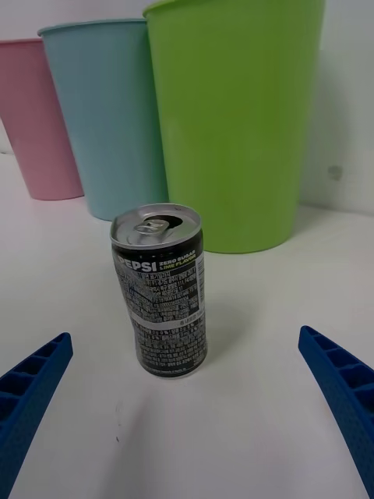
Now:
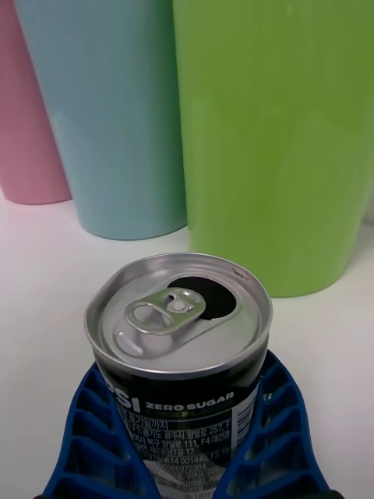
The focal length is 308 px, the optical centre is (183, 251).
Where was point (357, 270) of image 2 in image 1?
[303, 235]
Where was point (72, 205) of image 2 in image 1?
[83, 199]
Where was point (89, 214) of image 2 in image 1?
[97, 201]
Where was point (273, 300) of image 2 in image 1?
[234, 255]
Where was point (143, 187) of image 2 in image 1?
[137, 177]
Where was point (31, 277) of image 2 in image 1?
[52, 247]
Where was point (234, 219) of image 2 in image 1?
[199, 191]
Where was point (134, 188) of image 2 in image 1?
[130, 178]
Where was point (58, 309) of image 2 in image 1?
[72, 265]
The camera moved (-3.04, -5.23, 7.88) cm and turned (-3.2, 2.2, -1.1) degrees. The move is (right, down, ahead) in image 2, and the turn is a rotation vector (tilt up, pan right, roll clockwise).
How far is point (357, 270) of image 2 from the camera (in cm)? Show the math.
Same point in image 1: (303, 235)
Lens distortion: small
Corrected for the turn = (303, 235) rotated by (3.2, -2.2, 1.1) degrees = (290, 220)
Disparity in x = 290 - 357 = -67 px
Pixels from centre = 290 - 183 = 107 px
Depth = (focal length * move right - pixels from centre * move ahead) / disparity = (308 * (-3.04) - 107 * 7.88) / (-67) = (-936.32 - 843.16) / (-67) = -1779.48 / (-67) = 26.6 cm
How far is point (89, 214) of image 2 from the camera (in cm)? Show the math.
Same point in image 1: (97, 201)
Lens distortion: small
Corrected for the turn = (97, 201) rotated by (3.2, -2.2, 1.1) degrees = (84, 181)
Disparity in y = 181 - 214 = -33 px
Pixels from centre = 181 - 251 = -70 px
Depth = (focal length * move down - pixels from centre * move ahead) / disparity = (308 * (-5.23) - (-70) * 7.88) / (-33) = (-1610.84 - (-551.6)) / (-33) = -1059.24 / (-33) = 32.1 cm
